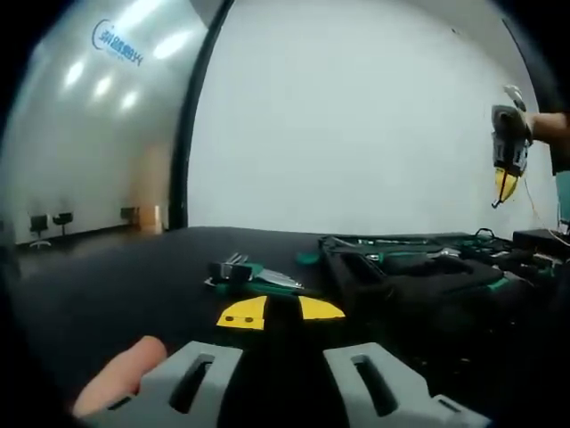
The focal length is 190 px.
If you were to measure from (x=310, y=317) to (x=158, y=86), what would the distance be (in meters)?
0.745

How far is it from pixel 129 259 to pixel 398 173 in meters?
0.795

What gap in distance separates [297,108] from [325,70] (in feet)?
0.725

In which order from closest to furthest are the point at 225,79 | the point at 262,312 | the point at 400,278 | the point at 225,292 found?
the point at 262,312 → the point at 400,278 → the point at 225,292 → the point at 225,79

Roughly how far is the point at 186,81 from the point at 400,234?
3.430ft

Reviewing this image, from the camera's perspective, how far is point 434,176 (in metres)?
0.581

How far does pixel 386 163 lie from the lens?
1.955ft

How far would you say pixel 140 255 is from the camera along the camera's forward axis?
10.00 inches

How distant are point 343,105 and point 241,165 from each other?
430 millimetres

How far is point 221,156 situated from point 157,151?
24.2 centimetres

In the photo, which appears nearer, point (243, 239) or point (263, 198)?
point (243, 239)

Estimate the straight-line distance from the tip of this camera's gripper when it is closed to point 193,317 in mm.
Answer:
91

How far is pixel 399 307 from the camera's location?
0.111m

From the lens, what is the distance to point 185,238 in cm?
42.4

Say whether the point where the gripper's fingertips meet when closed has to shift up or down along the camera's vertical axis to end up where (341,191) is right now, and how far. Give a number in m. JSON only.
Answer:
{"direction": "up", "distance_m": 0.127}

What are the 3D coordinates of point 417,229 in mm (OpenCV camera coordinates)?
(496, 60, 605)

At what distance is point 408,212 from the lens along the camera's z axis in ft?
1.979

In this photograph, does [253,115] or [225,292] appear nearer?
[225,292]

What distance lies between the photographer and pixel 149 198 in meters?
0.496

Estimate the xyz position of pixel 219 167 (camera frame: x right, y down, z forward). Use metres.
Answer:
(-0.250, -0.169, 0.637)

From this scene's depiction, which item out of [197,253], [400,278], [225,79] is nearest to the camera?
[400,278]

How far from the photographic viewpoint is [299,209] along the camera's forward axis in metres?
0.631

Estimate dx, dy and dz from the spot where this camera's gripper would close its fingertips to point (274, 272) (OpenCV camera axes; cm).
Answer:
(-1.8, 3.4, 14.1)

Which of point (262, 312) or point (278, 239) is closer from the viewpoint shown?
point (262, 312)

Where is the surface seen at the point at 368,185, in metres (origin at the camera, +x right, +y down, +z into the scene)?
(0.275, -0.100, 0.607)

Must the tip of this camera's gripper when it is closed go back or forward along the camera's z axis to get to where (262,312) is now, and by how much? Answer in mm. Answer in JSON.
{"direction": "back", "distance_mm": 32}

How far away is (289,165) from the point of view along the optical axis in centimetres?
62.1
